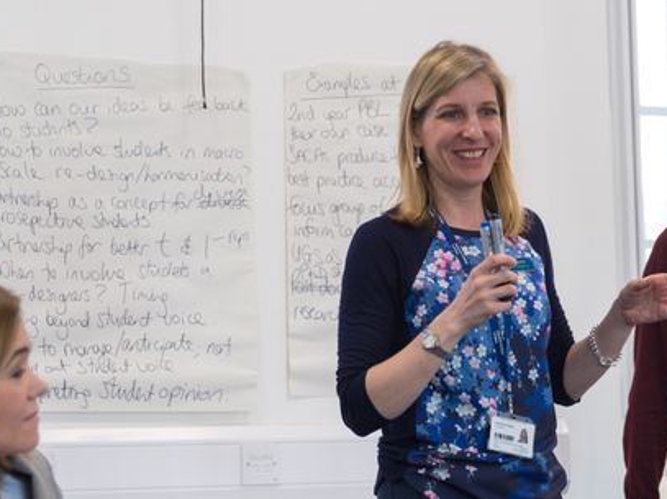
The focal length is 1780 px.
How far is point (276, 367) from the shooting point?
160 inches

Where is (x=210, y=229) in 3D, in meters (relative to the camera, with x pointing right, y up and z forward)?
(-0.28, 0.04, 4.01)

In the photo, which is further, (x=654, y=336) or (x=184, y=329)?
(x=184, y=329)

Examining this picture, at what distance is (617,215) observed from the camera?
4335 mm

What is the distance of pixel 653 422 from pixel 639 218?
1.37m

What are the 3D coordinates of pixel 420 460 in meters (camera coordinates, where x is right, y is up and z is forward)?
(0.12, -0.29, 2.47)

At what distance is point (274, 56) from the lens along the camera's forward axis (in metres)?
4.10

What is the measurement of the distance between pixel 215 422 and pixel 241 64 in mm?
813

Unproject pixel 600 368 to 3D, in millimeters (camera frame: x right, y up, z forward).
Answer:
(401, -180, 2664)

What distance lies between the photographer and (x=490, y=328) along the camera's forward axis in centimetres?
254

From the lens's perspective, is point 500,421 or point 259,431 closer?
point 500,421

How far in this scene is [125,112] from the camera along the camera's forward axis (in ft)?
12.9

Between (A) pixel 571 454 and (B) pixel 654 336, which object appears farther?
(A) pixel 571 454

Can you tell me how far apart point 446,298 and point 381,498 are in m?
0.31

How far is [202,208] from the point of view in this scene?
4.01 meters

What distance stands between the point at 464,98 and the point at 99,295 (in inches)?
59.6

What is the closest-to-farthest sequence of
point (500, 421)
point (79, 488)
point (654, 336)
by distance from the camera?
1. point (500, 421)
2. point (654, 336)
3. point (79, 488)

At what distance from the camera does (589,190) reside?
169 inches

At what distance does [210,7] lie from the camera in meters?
4.03

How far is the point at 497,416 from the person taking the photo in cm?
248

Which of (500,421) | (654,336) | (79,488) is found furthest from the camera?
(79,488)

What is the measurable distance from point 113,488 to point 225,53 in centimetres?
101

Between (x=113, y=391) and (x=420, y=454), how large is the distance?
153 cm
